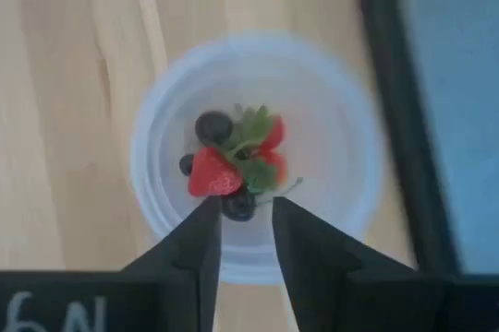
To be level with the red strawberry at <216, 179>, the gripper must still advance 0.055 m.
